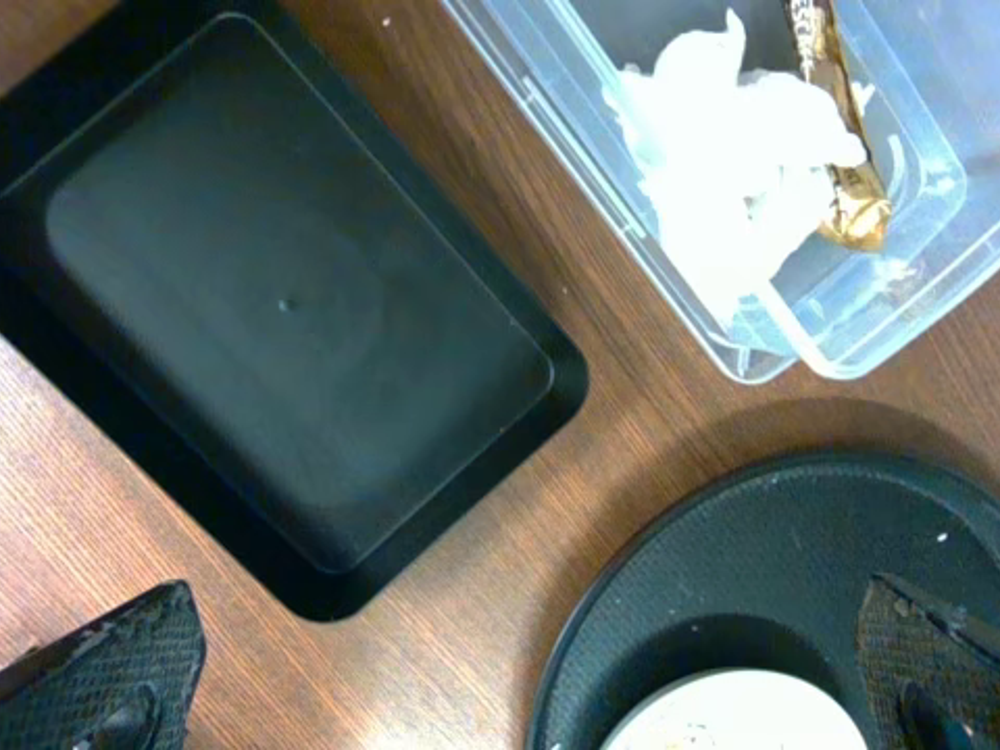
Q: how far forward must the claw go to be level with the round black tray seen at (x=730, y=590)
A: Still 23.2 cm.
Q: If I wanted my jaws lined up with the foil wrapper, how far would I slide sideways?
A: I'd say 17.4 cm right.
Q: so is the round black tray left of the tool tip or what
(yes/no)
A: no
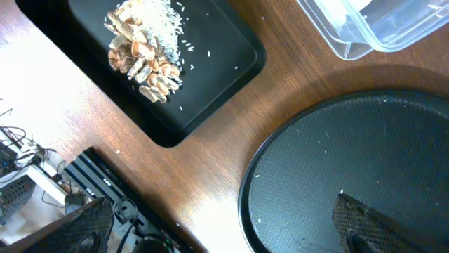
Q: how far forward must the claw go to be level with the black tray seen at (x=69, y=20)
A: Still 27.1 cm.
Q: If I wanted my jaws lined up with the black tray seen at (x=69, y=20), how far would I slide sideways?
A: I'd say 21.4 cm left.
